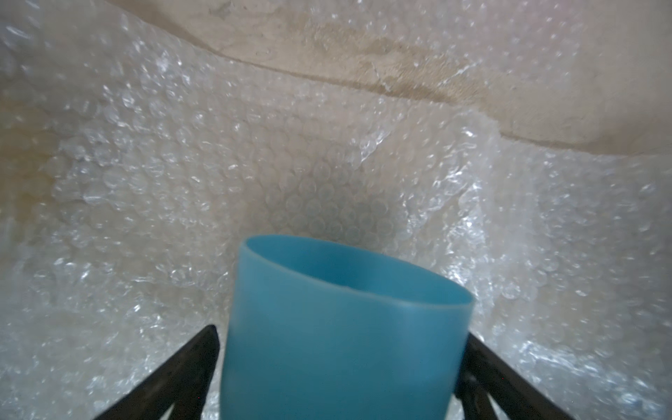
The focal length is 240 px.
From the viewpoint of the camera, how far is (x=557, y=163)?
15.0cm

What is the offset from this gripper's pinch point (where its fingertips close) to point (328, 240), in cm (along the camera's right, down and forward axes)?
(-0.4, -3.3, 3.8)

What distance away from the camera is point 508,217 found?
5.74 inches

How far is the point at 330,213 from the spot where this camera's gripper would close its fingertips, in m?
0.06

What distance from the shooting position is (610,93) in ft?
0.51

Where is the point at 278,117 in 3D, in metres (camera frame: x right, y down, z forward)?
(-0.031, -0.047, 0.132)

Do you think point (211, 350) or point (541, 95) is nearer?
point (211, 350)

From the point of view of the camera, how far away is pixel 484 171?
0.474 ft

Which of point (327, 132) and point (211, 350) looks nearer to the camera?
point (211, 350)

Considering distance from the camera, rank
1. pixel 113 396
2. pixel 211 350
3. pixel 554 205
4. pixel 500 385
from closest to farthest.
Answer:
pixel 500 385
pixel 211 350
pixel 113 396
pixel 554 205

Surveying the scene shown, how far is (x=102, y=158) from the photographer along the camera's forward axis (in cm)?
12.1

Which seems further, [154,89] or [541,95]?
[541,95]

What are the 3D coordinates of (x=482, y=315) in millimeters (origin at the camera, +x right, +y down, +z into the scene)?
(90, 61, 143)

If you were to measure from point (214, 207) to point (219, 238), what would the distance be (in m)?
0.02

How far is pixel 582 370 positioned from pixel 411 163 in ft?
0.55

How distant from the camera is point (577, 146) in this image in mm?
152

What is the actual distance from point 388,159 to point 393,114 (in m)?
0.03

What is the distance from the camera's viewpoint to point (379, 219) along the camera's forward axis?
0.14m

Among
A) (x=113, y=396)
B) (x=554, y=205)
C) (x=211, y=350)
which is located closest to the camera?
(x=211, y=350)

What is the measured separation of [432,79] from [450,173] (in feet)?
0.18

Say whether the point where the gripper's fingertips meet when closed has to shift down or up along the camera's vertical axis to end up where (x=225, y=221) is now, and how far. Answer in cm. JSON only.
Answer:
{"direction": "up", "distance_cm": 4.3}

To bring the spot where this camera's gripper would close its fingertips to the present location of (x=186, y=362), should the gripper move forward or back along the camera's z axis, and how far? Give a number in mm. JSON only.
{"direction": "back", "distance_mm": 20}

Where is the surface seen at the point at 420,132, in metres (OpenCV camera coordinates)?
(0.051, -0.042, 0.141)

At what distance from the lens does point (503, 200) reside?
0.477 feet

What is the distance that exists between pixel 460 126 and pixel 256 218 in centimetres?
13.1

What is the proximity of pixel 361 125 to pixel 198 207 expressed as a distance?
10.0cm

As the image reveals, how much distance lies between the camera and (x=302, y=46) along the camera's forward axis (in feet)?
0.44
